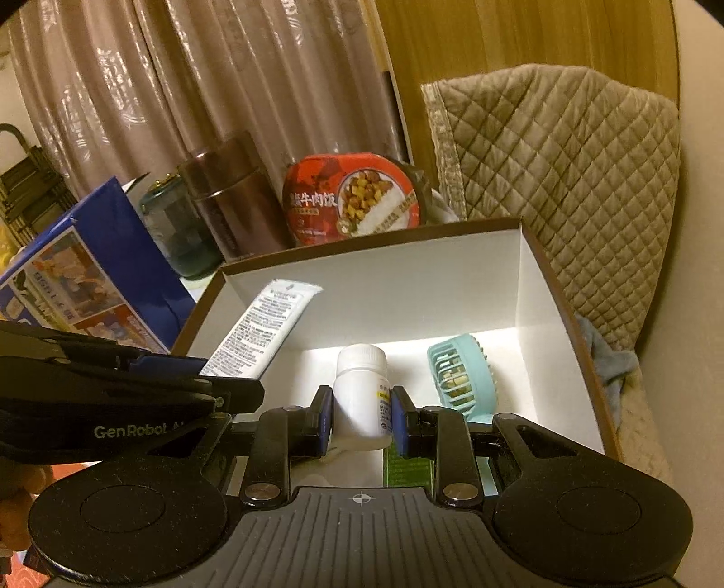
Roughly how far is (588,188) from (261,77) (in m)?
1.167

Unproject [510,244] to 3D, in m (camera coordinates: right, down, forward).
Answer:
(0.109, -0.050, 0.227)

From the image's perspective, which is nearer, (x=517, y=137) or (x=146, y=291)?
(x=146, y=291)

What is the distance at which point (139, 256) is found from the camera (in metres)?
0.307

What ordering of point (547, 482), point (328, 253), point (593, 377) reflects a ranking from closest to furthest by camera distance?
point (547, 482) → point (593, 377) → point (328, 253)

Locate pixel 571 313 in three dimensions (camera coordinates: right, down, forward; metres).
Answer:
(0.110, 0.000, 0.152)

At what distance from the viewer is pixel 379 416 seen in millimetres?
123

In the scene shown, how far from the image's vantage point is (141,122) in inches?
43.65

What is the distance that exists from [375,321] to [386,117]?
1.101 metres

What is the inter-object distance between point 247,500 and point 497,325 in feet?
0.897

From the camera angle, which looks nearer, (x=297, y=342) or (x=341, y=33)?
(x=297, y=342)

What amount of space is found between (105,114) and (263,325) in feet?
5.588

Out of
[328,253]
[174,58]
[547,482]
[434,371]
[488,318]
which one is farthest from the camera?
[174,58]

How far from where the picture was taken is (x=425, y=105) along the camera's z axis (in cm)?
39.0

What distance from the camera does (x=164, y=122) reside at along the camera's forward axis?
1.116 metres

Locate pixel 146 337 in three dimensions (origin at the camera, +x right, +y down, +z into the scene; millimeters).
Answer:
(-235, 27, 322)

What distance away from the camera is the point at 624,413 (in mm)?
462

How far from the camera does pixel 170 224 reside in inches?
17.88

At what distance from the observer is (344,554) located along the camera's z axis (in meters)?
0.043

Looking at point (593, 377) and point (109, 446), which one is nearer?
point (109, 446)

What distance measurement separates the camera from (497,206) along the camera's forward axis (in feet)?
1.367

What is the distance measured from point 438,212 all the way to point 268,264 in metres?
0.258

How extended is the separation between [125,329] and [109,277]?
75mm
